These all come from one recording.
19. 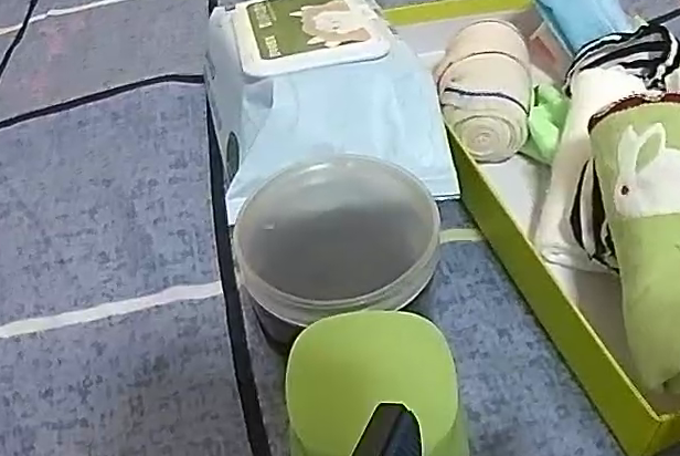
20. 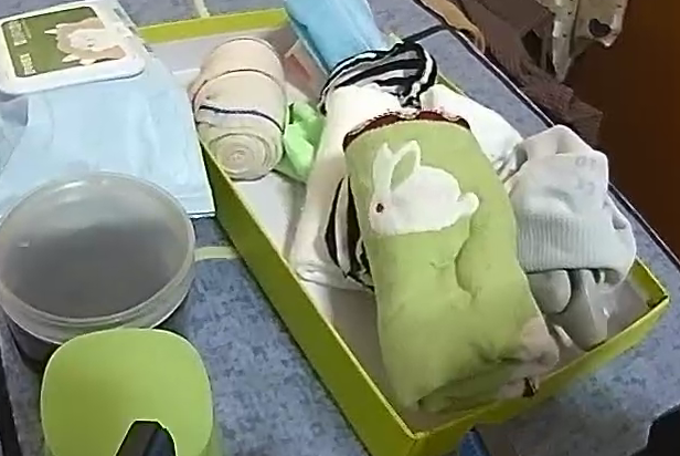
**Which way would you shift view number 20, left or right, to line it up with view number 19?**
Right.

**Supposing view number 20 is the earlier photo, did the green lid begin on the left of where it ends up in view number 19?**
Yes.

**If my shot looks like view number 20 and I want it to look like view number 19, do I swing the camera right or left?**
Left.

